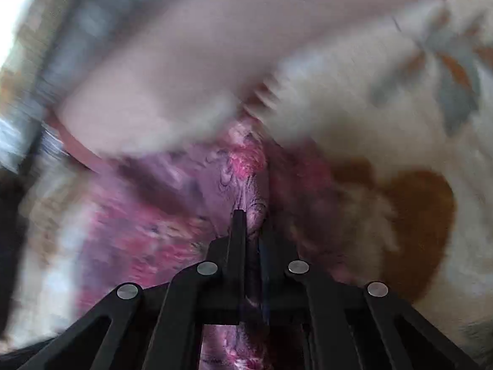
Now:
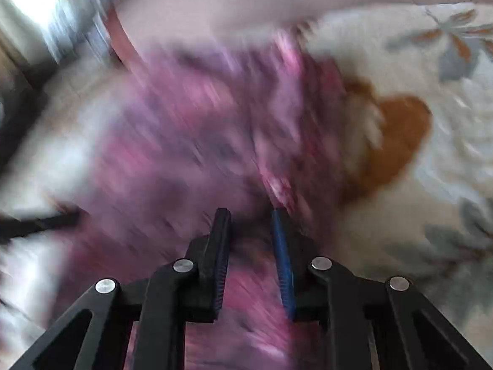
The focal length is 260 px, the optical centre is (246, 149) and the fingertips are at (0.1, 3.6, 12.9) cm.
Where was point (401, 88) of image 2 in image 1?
[405, 159]
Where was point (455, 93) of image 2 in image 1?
[469, 144]
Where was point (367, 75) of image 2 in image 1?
[359, 152]
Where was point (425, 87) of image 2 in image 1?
[433, 148]
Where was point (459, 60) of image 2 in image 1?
[458, 90]
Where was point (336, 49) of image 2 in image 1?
[310, 119]
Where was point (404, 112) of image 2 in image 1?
[419, 195]
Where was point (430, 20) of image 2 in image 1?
[407, 41]
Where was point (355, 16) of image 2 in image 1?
[318, 60]
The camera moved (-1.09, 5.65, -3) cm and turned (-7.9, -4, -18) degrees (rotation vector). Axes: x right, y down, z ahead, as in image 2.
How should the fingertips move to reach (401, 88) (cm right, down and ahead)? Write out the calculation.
Match in image 1: (405, 159)
Lens distortion: too large to triangulate
Depth by eye ≈ 14.3 cm
Right of the camera ≈ 10.0 cm
Down from the camera ≈ -3.9 cm
From the fingertips = (right, down, depth) - fingertips = (10.0, -3.9, 14.3) - (0.1, 3.6, 12.9) = (9.9, -7.5, 1.4) cm
Between the fingers? no
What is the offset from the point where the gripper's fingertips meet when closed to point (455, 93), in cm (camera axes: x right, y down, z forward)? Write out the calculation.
Match in image 1: (469, 144)
Lens distortion: too large to triangulate
Depth by eye ≈ 11.9 cm
Right of the camera ≈ 12.9 cm
Down from the camera ≈ -3.4 cm
From the fingertips = (right, down, depth) - fingertips = (12.9, -3.4, 11.9) - (0.1, 3.6, 12.9) = (12.8, -7.0, -1.0) cm
Between the fingers? no
